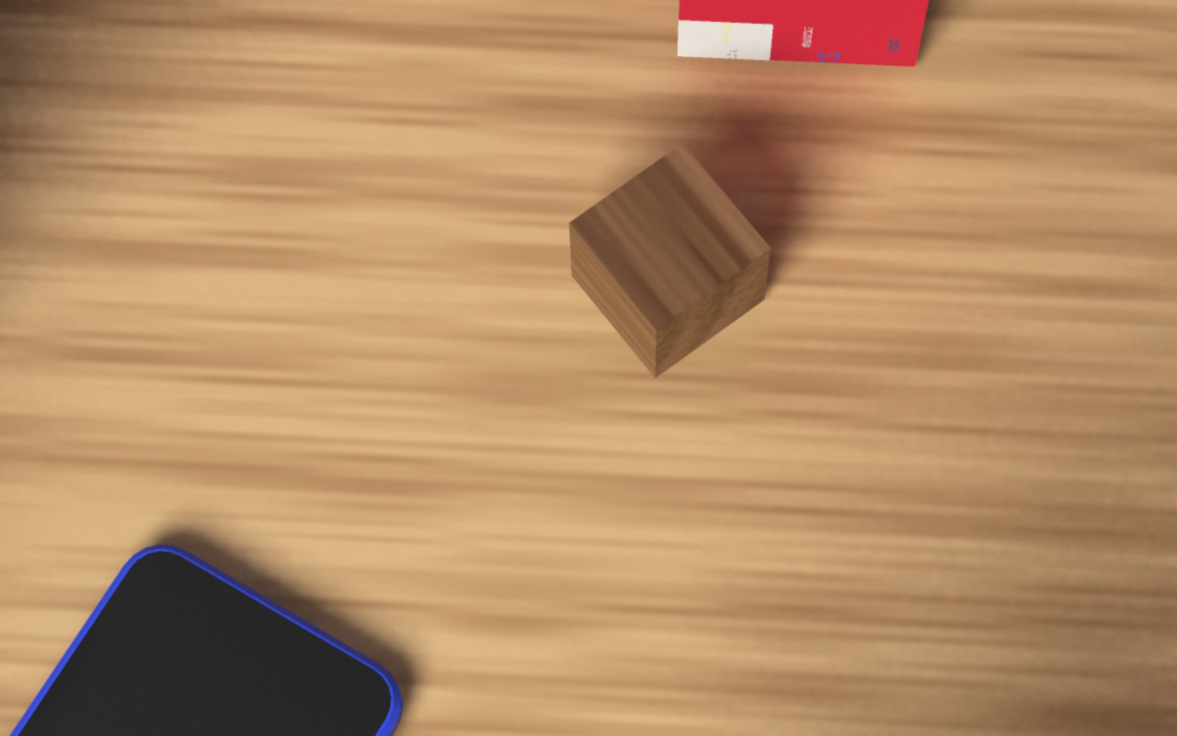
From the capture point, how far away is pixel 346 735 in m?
0.646

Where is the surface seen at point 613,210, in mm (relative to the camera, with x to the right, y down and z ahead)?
(5, -34, 661)

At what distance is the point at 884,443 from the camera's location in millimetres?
675

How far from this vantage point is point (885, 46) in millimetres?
696

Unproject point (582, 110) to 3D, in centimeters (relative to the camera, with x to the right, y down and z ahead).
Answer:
(-0.1, -5.9, 70.4)

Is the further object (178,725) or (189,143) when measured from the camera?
(189,143)

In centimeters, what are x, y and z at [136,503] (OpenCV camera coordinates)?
(-10.0, 3.0, 67.3)

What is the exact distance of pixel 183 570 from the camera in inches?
25.94

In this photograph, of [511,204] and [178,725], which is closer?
[178,725]

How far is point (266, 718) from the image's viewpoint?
0.648 m

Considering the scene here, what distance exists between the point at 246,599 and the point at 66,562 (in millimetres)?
43

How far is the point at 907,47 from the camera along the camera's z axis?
69.6 cm

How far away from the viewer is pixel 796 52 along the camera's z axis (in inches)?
27.64

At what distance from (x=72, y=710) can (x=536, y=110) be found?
17.4 centimetres

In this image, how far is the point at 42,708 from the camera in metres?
0.649

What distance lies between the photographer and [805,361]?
26.86 inches

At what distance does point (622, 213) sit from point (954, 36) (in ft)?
0.332

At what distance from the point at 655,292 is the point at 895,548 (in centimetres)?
7.8

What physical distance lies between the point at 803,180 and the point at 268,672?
0.166 meters
